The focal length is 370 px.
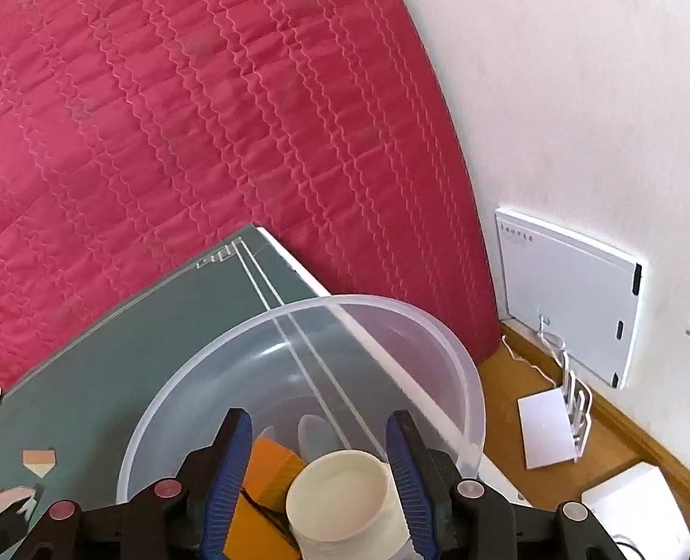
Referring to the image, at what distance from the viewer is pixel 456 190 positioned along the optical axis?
826 millimetres

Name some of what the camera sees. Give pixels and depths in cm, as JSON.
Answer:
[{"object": "white wall panel", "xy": [565, 300], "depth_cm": 72.6}, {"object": "cream cup", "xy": [345, 497], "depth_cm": 14.4}]

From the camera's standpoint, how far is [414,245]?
81.9 centimetres

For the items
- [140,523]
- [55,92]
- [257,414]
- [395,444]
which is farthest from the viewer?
[55,92]

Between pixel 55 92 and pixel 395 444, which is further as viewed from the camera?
pixel 55 92

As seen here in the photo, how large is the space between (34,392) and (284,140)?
2.071 feet

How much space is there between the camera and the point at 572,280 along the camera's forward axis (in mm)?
682

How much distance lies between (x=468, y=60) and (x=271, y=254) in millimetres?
574

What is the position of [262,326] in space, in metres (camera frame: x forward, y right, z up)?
(0.280, -0.063, -0.035)

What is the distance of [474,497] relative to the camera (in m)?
0.07

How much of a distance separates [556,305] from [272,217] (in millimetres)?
660

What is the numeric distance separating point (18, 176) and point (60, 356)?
34.4cm

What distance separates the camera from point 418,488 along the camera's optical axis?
7.7 centimetres

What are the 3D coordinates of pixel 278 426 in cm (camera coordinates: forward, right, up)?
(22.6, -4.3, -9.6)

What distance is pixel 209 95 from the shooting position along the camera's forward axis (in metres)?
0.56

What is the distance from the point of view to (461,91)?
70.5 centimetres

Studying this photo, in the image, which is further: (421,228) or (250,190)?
(421,228)

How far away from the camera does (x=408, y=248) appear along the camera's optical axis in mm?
813
